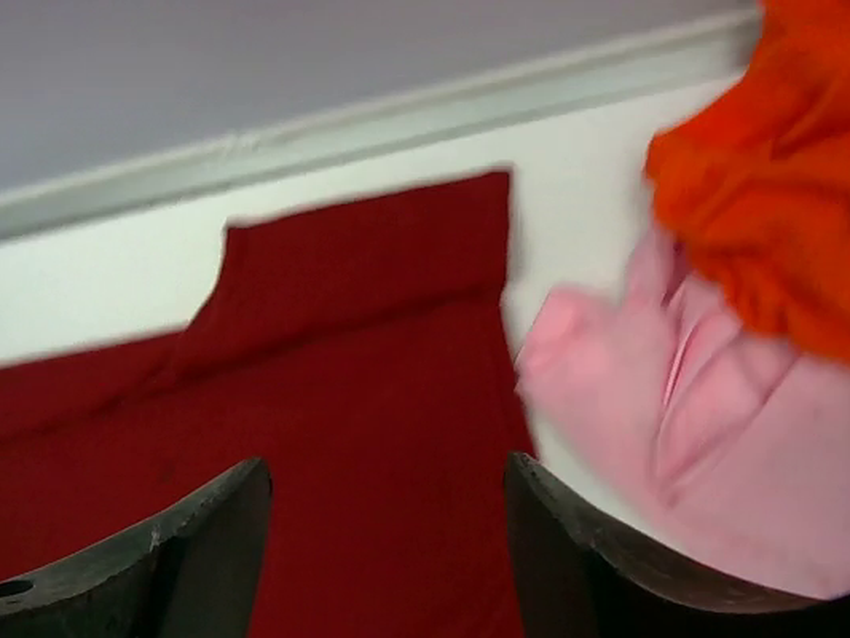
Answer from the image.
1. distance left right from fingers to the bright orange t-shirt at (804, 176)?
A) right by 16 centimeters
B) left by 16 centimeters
A) right by 16 centimeters
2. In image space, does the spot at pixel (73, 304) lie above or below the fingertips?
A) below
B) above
B) above
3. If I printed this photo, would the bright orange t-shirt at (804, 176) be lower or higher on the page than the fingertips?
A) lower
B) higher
B) higher
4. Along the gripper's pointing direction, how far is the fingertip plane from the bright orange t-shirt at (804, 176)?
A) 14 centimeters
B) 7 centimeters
A) 14 centimeters
